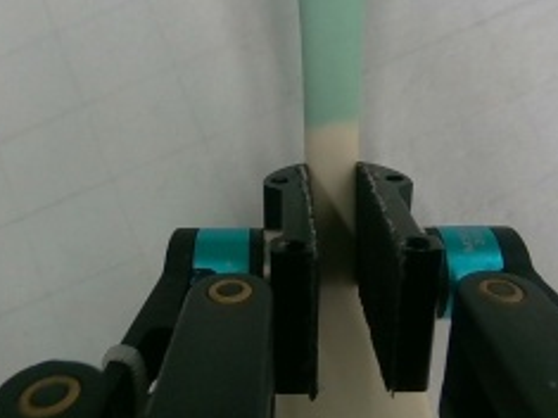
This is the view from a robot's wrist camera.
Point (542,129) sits 11.9 cm from the camera.
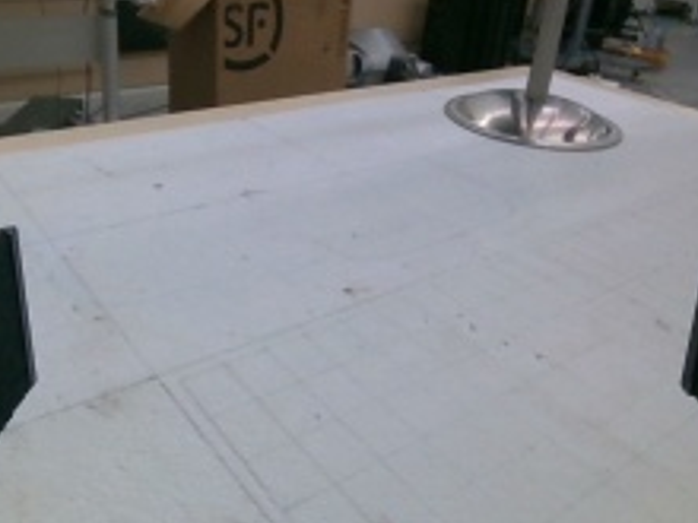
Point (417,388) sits 27.8 cm from the camera.
